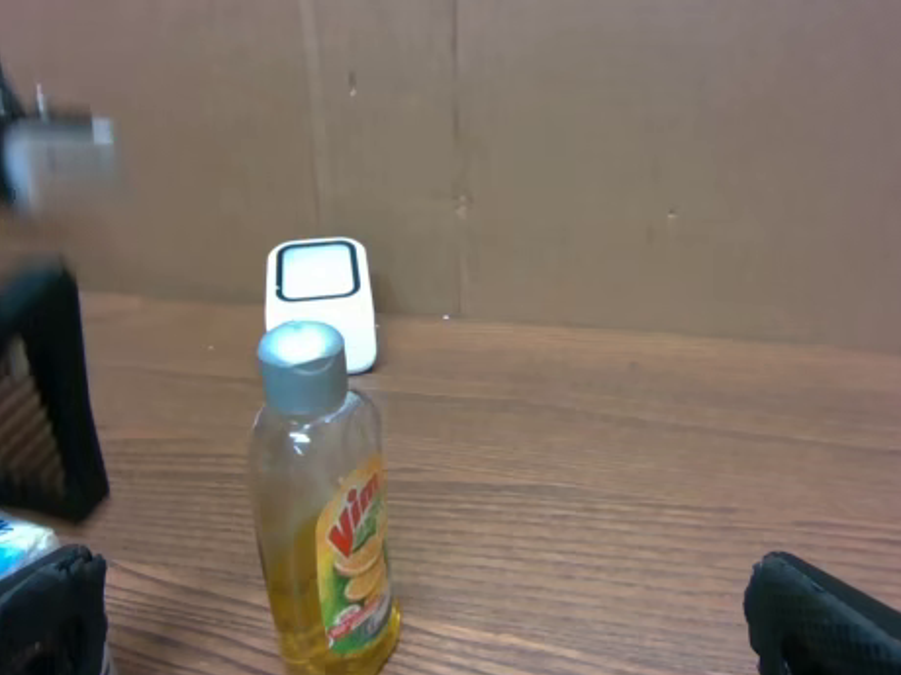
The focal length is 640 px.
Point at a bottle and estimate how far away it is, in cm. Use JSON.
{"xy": [318, 470], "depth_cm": 23.3}
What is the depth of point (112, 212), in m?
0.721
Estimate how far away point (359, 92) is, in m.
0.589
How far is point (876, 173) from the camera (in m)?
0.507
